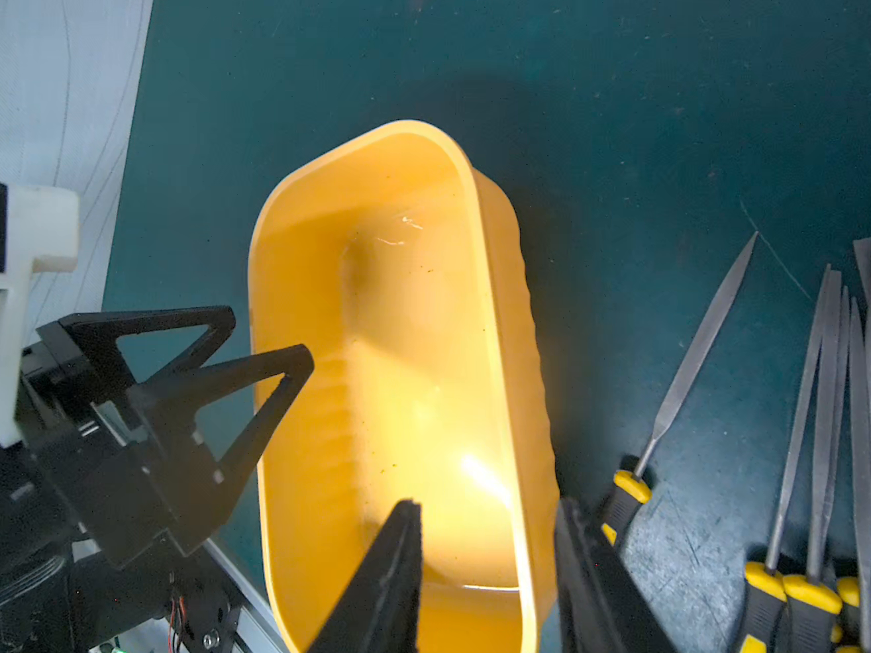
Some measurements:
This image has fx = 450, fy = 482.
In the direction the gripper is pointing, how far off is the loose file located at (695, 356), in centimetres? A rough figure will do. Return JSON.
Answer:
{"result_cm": 10}
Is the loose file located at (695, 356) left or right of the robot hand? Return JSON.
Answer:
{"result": "right"}
